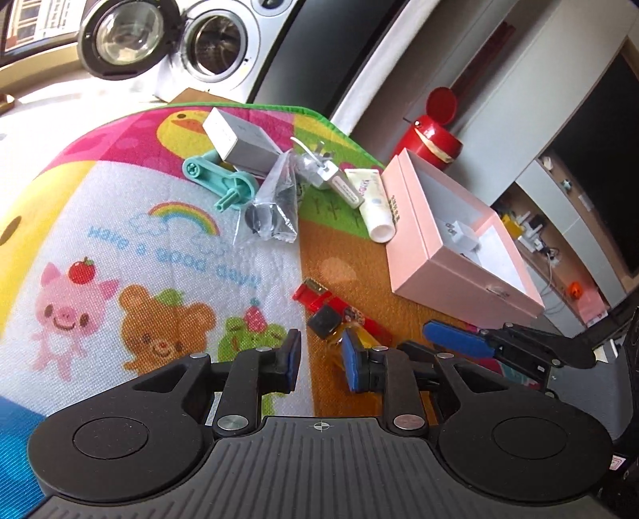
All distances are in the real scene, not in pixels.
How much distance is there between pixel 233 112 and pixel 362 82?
35.85 inches

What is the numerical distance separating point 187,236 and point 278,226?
0.220ft

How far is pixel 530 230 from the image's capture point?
1.851 meters

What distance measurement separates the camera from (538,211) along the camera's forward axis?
5.793 ft

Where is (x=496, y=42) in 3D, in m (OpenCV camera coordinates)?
(1.046, -1.310, 1.169)

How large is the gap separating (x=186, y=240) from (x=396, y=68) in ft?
4.530

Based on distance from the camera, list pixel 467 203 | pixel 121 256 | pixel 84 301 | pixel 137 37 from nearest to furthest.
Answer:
pixel 84 301
pixel 121 256
pixel 467 203
pixel 137 37

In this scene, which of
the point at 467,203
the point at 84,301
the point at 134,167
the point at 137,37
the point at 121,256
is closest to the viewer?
the point at 84,301

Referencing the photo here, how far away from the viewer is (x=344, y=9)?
0.844m

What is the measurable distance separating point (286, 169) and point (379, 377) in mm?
193

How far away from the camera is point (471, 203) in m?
0.408

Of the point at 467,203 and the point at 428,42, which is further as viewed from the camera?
the point at 428,42

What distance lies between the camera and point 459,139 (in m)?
1.441

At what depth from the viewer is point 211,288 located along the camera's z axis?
0.182 meters

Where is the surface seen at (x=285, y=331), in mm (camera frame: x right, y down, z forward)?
(-23, 45, 192)

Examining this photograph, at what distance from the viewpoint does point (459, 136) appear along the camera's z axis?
4.718 ft

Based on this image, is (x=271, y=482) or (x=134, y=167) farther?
(x=134, y=167)

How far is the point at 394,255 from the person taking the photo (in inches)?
11.40

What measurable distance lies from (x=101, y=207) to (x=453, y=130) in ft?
5.747

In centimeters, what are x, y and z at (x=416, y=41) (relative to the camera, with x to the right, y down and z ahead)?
(43.8, -100.9, 103.6)

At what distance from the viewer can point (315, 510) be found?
3.6 cm

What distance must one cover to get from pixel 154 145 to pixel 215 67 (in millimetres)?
1302
